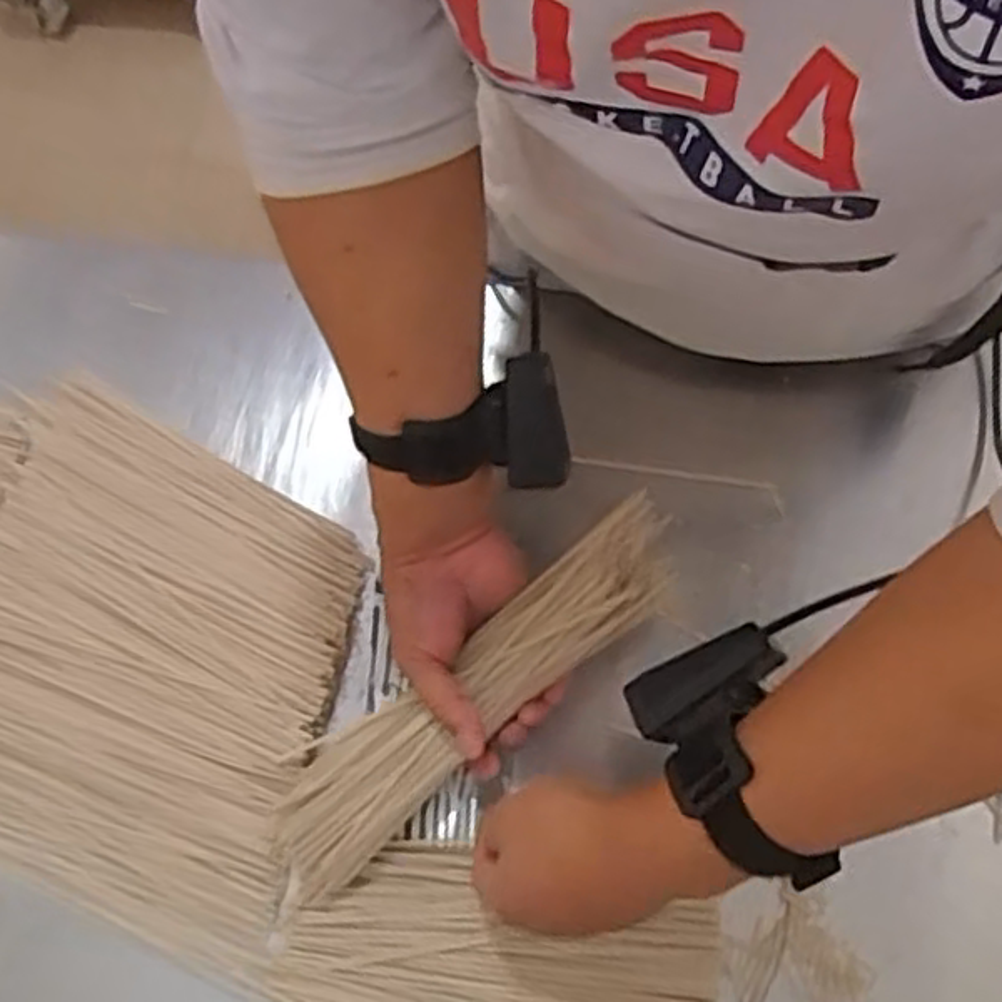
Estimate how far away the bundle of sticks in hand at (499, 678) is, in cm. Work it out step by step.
Edges: (282, 861), (661, 519)
Physical size ≈ 29.6 cm
Apparent size = √((661 − 282)² + (861 − 519)²) = 510 px
Focal length ≈ 1020 px
Depth = focal length × physical size / apparent size = 1020 × 29.6 / 510 = 59.2 cm
